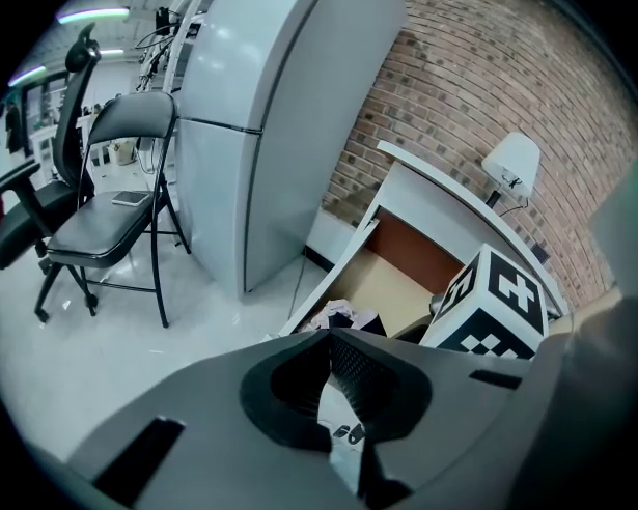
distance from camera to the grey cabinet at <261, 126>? 284 mm.
